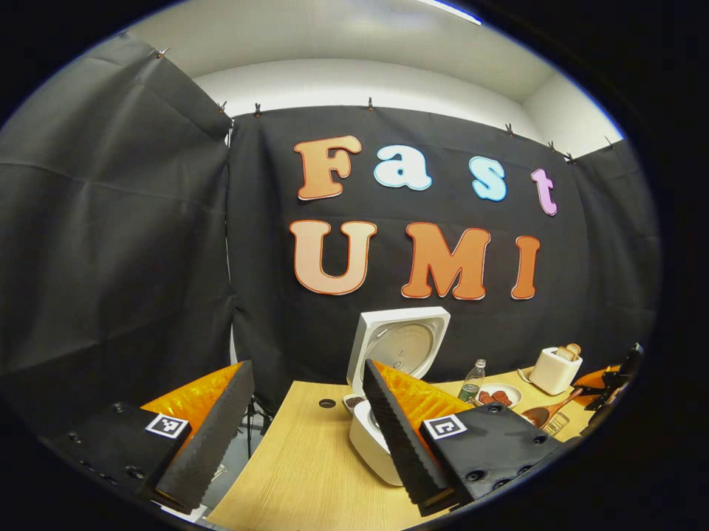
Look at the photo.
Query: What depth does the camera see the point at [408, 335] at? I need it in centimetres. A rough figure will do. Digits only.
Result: 48
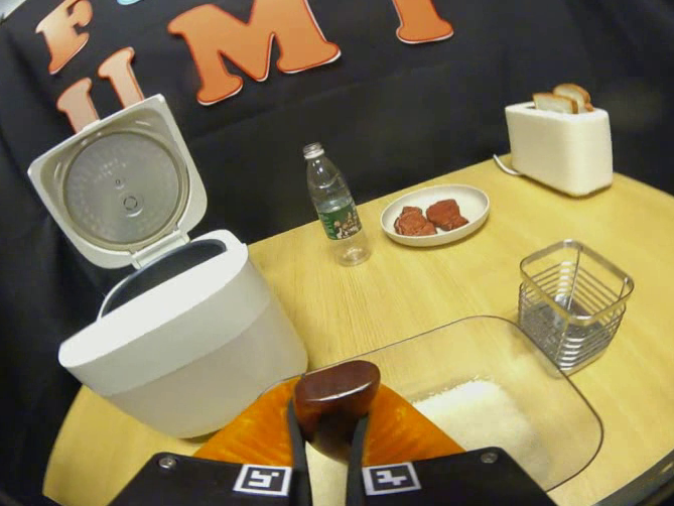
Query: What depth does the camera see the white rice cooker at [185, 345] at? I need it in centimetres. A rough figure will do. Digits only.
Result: 24
